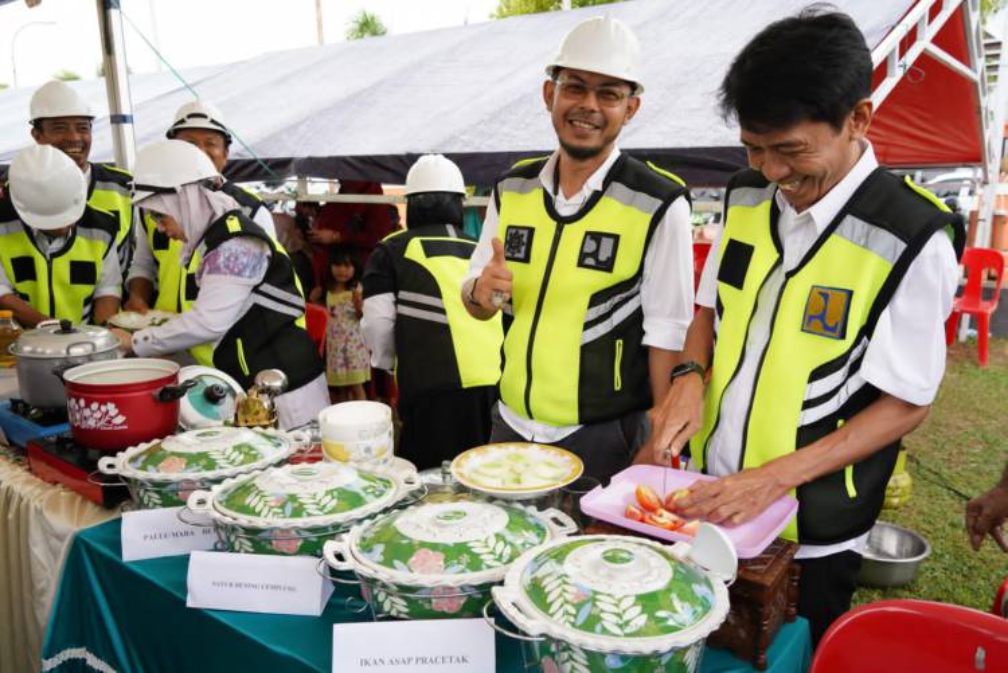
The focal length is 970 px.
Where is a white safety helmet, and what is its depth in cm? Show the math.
Position in the image: (601, 50)
Edges: (561, 43), (640, 58)
Span in pixels = sqrt((640 - 561)^2 + (58 - 43)^2) = 80 px
Real span ≈ 17.4 cm
Depth = focal length * real span / span in pixels = 970 * 17.4 / 80 = 211.0 cm
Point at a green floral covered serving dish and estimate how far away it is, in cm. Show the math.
Position in the image: (440, 554)
Edges: (332, 567), (574, 524)
Span in pixels = sqrt((574 - 332)^2 + (567 - 524)^2) = 246 px
Real span ≈ 36.7 cm
Depth = focal length * real span / span in pixels = 970 * 36.7 / 246 = 144.7 cm
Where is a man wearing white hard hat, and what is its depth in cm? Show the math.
Position in the image: (588, 263)
Edges: (588, 473), (596, 18)
Span in pixels = sqrt((596 - 588)^2 + (473 - 18)^2) = 455 px
Real span ≈ 102.3 cm
Depth = focal length * real span / span in pixels = 970 * 102.3 / 455 = 218.1 cm
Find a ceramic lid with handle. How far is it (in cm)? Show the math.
Position in the image: (620, 591)
Edges: (493, 594), (725, 589)
Span in pixels = sqrt((725 - 493)^2 + (594 - 589)^2) = 232 px
Real span ≈ 31.5 cm
Depth = focal length * real span / span in pixels = 970 * 31.5 / 232 = 131.7 cm
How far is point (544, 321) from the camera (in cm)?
219.7
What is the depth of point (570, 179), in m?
2.25
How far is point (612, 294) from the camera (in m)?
2.15
